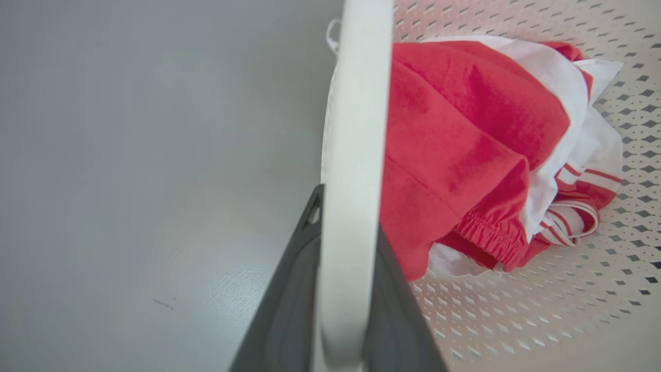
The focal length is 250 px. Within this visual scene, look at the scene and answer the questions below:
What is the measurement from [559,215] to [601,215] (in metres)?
0.041

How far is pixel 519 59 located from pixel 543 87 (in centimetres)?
2.8

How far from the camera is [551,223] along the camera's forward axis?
204 millimetres

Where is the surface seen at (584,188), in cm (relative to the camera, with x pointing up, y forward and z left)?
(-1.0, 20.8, -22.1)

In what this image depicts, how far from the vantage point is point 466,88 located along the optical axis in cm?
14.7

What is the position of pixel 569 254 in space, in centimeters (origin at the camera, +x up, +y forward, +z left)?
(-6.6, 20.3, -20.3)

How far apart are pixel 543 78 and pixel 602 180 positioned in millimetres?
122

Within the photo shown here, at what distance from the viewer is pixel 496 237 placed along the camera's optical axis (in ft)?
0.515

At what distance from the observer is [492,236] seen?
156 millimetres

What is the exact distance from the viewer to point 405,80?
0.124 meters

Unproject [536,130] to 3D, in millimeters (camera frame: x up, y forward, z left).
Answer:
(28, 146, -123)

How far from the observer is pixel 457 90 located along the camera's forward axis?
0.147m

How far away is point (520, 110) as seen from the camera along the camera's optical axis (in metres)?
0.145

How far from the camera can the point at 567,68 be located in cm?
15.2

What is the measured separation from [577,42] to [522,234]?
0.146 metres

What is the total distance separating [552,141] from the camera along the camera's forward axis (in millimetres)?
148
